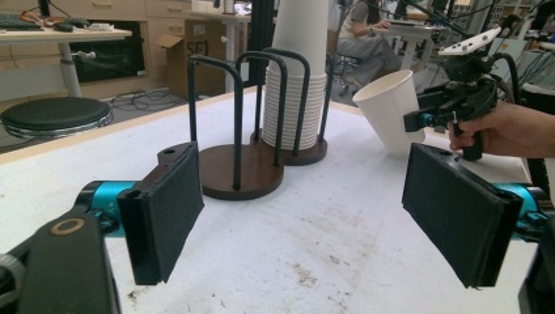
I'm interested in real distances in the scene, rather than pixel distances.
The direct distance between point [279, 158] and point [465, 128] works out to 24.2cm.
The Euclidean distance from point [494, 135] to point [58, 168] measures 53.7cm.
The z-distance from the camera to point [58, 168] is 30.4cm.
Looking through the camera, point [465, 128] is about 35.9cm away.
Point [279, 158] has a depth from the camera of 32.6cm.
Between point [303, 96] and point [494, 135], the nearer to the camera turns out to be point [303, 96].
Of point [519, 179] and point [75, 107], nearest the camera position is point [519, 179].
